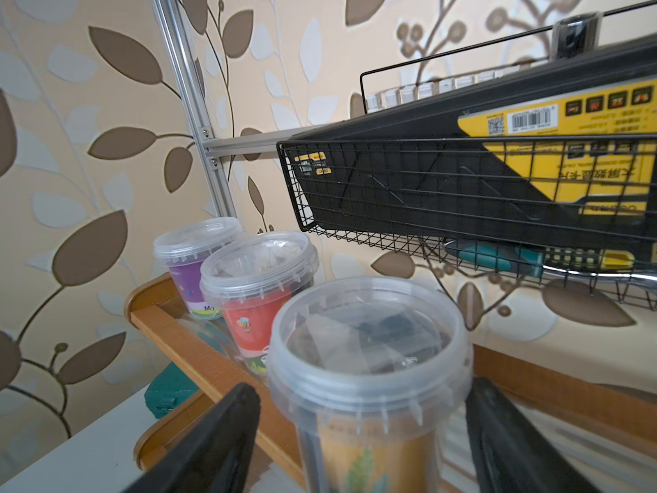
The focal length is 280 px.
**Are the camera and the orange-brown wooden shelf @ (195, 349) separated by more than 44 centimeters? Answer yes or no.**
no

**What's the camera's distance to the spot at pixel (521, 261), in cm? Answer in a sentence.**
The spot at pixel (521, 261) lies at roughly 16.3 centimeters from the camera.

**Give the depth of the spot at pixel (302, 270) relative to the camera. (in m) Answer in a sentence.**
From the viewpoint of this photo, the spot at pixel (302, 270) is 0.163 meters away.

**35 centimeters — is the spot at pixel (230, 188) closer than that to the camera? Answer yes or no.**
no

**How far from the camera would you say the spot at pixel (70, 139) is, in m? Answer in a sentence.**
The range from the camera to the spot at pixel (70, 139) is 0.526 meters.

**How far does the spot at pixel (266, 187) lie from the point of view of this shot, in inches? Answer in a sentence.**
The estimated depth of the spot at pixel (266, 187) from the camera is 23.4 inches.

